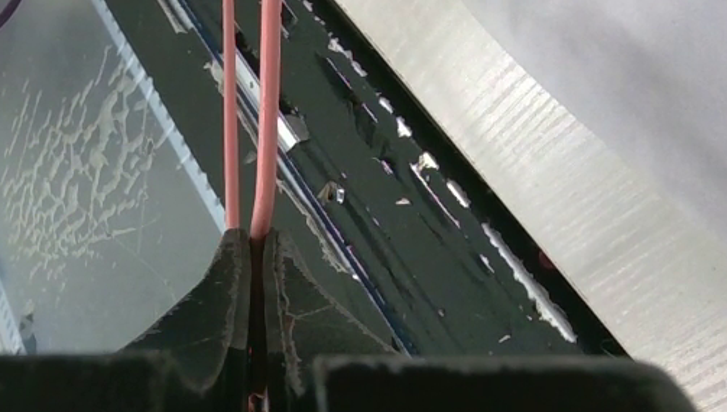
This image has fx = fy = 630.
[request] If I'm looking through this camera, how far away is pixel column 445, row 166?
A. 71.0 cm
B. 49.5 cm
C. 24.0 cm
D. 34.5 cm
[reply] C
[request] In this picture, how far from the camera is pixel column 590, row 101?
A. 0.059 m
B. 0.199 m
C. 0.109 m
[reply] B
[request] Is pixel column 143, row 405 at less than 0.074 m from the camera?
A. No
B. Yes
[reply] B
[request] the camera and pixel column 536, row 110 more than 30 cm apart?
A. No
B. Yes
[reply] A
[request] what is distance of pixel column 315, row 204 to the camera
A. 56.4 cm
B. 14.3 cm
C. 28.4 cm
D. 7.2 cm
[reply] C
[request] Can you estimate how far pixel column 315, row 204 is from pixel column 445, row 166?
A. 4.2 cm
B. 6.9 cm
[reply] B
